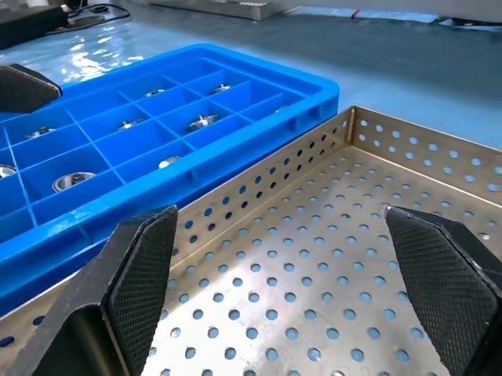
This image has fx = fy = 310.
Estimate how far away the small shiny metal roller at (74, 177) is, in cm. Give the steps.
Physical span ≈ 2.6 cm
Endpoints: (53, 187), (87, 172)
Apparent span = √((87 - 53)² + (187 - 172)²) = 37 px
Depth = focal length × physical span / apparent span = 310 × 2.6 / 37 = 21.8 cm
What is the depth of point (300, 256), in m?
0.20
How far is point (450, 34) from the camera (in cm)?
47.9
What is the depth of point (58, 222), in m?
0.16
